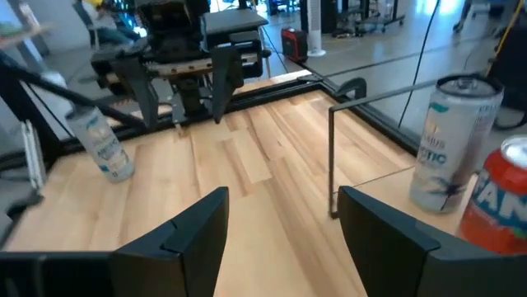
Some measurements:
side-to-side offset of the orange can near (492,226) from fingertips right: 20.1 cm
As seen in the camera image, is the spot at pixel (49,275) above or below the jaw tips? below
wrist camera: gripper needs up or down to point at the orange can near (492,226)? down
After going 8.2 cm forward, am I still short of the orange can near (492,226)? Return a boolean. true
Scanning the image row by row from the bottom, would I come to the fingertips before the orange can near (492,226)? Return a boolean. false
